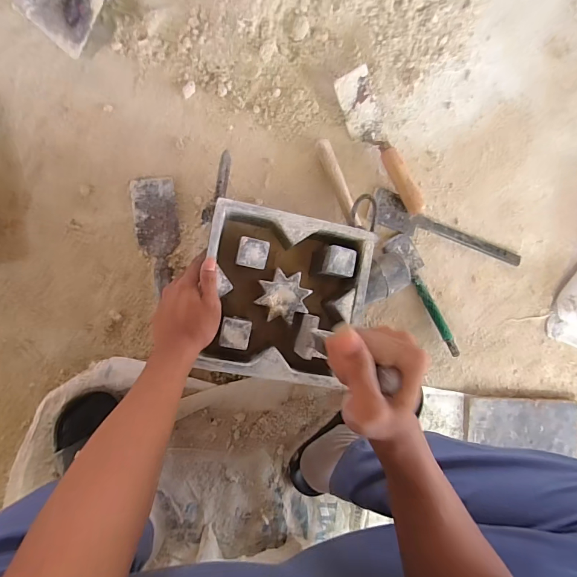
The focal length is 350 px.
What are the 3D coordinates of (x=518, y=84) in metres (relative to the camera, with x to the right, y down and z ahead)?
(0.463, -0.411, 0.705)

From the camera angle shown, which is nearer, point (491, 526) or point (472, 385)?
point (491, 526)

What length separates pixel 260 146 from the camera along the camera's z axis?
2.021 feet

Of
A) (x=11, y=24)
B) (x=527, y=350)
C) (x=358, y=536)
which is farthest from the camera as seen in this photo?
(x=527, y=350)

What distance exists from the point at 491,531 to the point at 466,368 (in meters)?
0.32

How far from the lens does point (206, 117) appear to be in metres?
0.60

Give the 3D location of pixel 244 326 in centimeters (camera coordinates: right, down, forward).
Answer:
(-5.9, 5.2, 47.1)

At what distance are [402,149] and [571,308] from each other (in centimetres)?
45.4

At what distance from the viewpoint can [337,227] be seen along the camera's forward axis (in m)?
0.49

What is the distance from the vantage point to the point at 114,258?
575 mm

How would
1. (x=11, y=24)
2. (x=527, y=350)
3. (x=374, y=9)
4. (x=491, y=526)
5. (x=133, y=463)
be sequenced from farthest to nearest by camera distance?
(x=527, y=350), (x=374, y=9), (x=11, y=24), (x=491, y=526), (x=133, y=463)

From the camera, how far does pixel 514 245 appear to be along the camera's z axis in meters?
0.70

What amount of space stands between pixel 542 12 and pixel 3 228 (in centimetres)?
110.3

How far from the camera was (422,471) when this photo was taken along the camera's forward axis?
0.29 meters

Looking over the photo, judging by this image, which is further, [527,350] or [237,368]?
[527,350]

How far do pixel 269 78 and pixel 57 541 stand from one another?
654 millimetres

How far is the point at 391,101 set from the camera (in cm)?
66.0

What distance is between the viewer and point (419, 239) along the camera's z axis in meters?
0.65

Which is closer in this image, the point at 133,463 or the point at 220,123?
the point at 133,463

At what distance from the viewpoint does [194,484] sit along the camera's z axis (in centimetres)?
58.3

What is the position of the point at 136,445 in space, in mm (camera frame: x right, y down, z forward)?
(-133, 137, 306)

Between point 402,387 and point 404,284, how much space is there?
0.35 metres

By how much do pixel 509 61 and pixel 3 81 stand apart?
912mm
